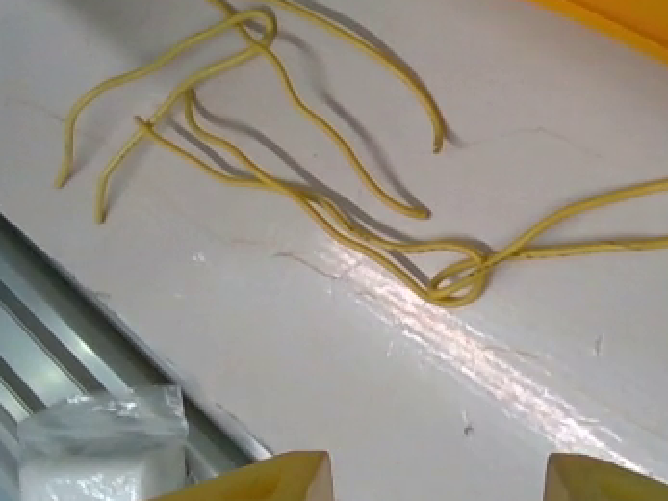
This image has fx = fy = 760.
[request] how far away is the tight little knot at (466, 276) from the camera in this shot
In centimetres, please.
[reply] about 22.4 cm
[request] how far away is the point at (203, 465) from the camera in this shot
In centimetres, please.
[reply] about 28.9 cm
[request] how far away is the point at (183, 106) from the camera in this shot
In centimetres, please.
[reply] about 28.3 cm
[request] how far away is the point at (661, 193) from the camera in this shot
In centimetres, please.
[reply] about 19.3 cm
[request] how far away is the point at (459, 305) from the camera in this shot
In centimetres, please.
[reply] about 22.8 cm
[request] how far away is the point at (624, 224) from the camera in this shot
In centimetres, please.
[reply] about 19.9 cm
